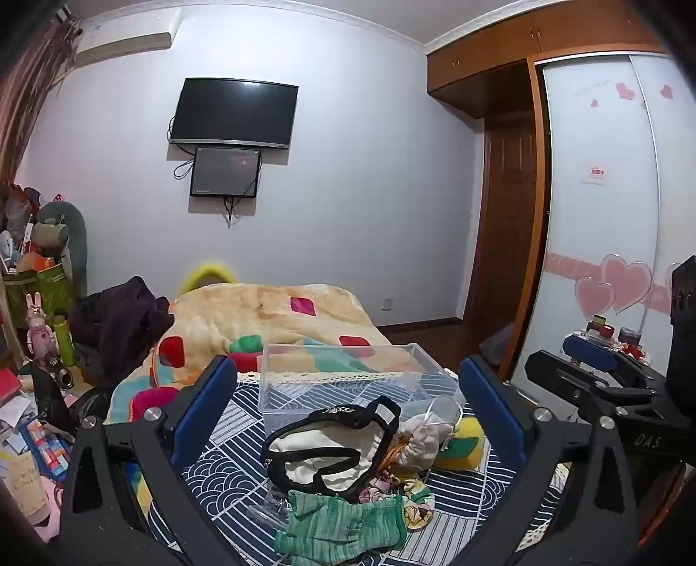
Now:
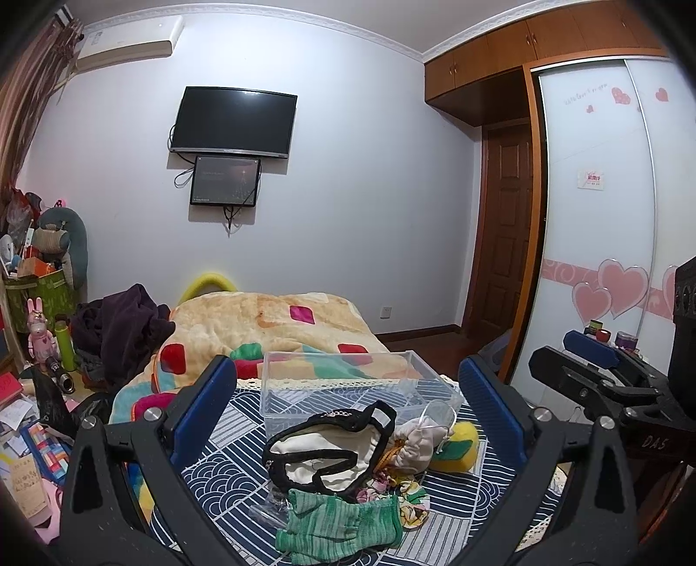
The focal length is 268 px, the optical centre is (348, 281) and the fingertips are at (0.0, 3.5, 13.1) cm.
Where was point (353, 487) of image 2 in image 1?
[355, 486]
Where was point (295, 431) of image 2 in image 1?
[295, 428]
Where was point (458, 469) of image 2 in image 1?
[464, 467]
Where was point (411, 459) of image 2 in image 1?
[416, 457]
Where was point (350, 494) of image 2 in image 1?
[353, 494]
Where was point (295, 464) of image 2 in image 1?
[295, 463]
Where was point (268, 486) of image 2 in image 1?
[267, 485]
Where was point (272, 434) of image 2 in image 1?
[271, 430]
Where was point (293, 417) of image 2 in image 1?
[293, 412]
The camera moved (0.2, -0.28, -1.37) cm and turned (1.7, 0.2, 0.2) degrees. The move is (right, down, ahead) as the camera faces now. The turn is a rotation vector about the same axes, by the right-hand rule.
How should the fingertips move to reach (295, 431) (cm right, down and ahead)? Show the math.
Same point in image 1: (295, 428)
Lens distortion: too large to triangulate
Estimated depth: about 24.0 cm
Right of the camera: about -5.5 cm
Down from the camera: about 15.4 cm
From the fingertips = (right, down, depth) - fingertips = (-5.5, 15.4, 24.0) - (0.0, 3.5, 13.1) = (-5.5, 11.9, 10.9) cm
Between the fingers? no
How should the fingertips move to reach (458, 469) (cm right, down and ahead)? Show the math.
Same point in image 1: (464, 467)
Lens distortion: too large to triangulate
Estimated depth: about 24.9 cm
Right of the camera: about 13.5 cm
Down from the camera: about 23.2 cm
From the fingertips = (right, down, depth) - fingertips = (13.5, 23.2, 24.9) - (0.0, 3.5, 13.1) = (13.5, 19.7, 11.8) cm
Between the fingers? no
